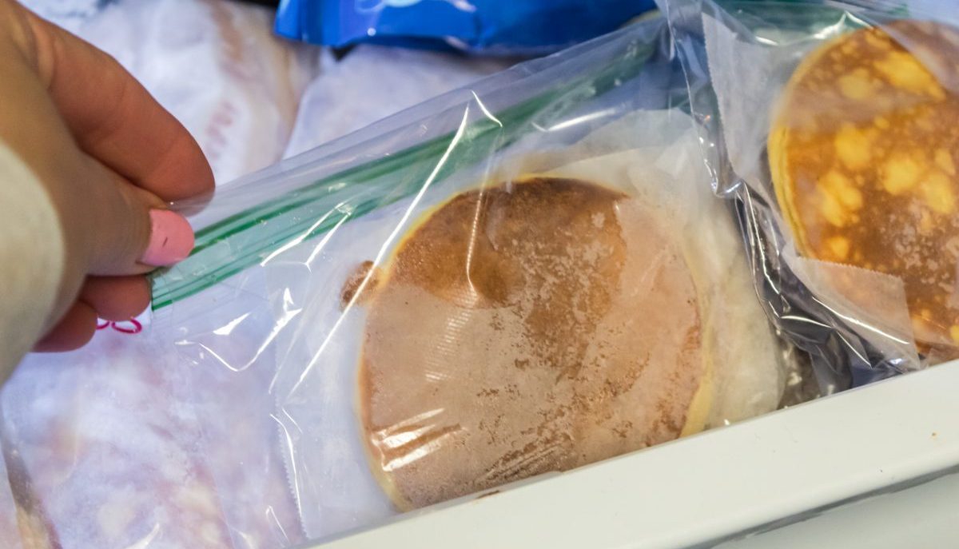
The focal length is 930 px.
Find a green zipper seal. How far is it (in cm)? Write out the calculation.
Position in the image: (350, 185)
Edges: (154, 285), (653, 47)
Size in pixels = sqrt((653 - 154)**2 + (285 - 47)**2) = 553 px
Physical size ~ 16.5 cm
Distance from the camera = focal length * physical size / size in pixels = 930 * 16.5 / 553 = 27.7 cm
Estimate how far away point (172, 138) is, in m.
0.269
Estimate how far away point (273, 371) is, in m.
0.266
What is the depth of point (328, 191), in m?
0.279
